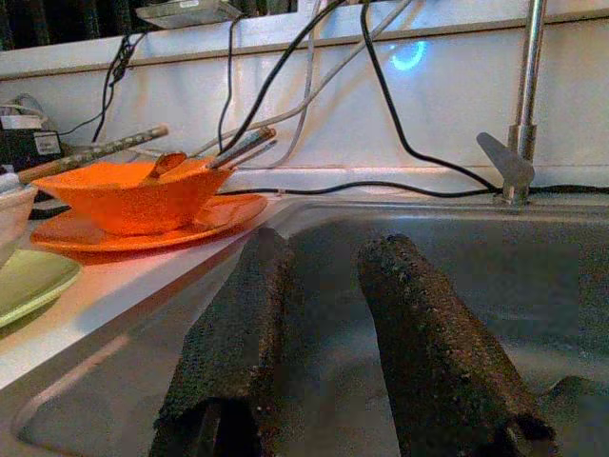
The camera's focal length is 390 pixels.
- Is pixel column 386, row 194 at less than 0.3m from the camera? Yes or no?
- No.
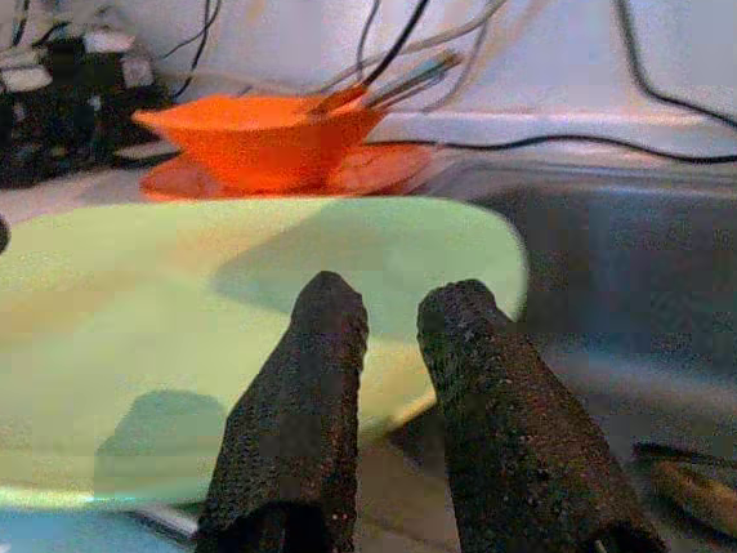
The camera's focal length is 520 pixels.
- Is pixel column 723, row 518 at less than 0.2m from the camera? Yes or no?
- No.
